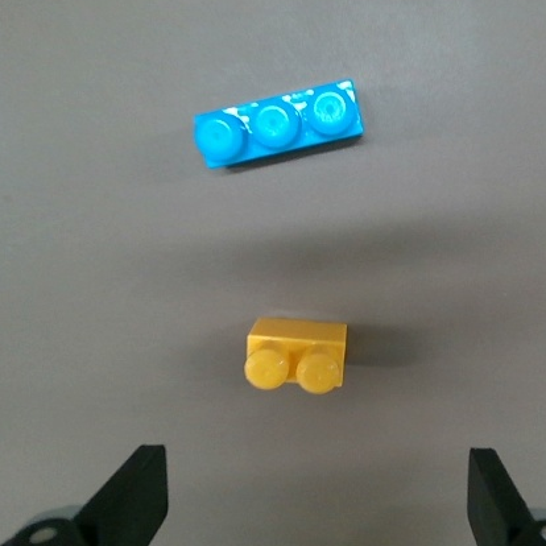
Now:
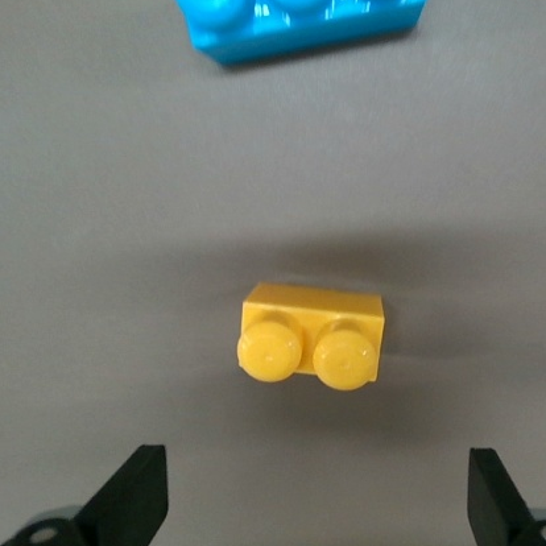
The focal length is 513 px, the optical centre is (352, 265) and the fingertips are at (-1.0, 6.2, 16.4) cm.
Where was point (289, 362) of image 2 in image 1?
[280, 375]
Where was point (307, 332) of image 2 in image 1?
[292, 354]
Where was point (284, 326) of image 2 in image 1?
[276, 351]
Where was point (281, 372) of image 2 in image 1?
[275, 382]
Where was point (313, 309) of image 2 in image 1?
[296, 338]
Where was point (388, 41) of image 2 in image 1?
[342, 148]
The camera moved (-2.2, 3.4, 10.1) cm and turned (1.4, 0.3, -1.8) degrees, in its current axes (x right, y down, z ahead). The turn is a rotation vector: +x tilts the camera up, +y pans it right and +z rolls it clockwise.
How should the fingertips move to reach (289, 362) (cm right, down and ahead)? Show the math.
In image 1: (280, 375)
Lens distortion: small
Corrected for the turn = (280, 375) rotated by (-1.4, -0.3, 1.8) degrees = (273, 386)
Parallax in y = 386 - 362 = 24 px
Pixels from centre = 386 - 265 = 121 px
Depth = (focal length × move down - pixels from centre × move ahead) / parallax = (513 × 3.4 - 121 × 10.1) / 24 = (1744.2 - 1222.1) / 24 = 522.1 / 24 = 21.8 cm
Right of the camera = (x - centre x) × depth / focal length = (289 - 352) × 21.8 / 513 = -2.7 cm
Down from the camera = (y - centre y) × depth / focal length = (362 - 265) × 21.8 / 513 = 4.1 cm
From the fingertips = (right, down, depth) - fingertips = (-2.7, 4.1, 21.8) - (-1.0, 6.2, 16.4) = (-1.7, -2.1, 5.4) cm
Would the fingertips close on that exact spot? no
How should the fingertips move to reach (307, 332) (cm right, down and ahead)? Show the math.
In image 1: (292, 354)
Lens distortion: small
Corrected for the turn = (292, 354) rotated by (-1.4, -0.3, 1.8) degrees = (286, 365)
Parallax in y = 365 - 332 = 33 px
Pixels from centre = 365 - 265 = 100 px
Depth = (focal length × move down - pixels from centre × move ahead) / parallax = (513 × 3.4 - 100 × 10.1) / 33 = (1744.2 - 1010) / 33 = 734.2 / 33 = 22.2 cm
Right of the camera = (x - centre x) × depth / focal length = (307 - 352) × 22.2 / 513 = -1.9 cm
Down from the camera = (y - centre y) × depth / focal length = (332 - 265) × 22.2 / 513 = 2.9 cm
From the fingertips = (right, down, depth) - fingertips = (-1.9, 2.9, 22.2) - (-1.0, 6.2, 16.4) = (-0.9, -3.3, 5.8) cm
Would the fingertips close on that exact spot? no
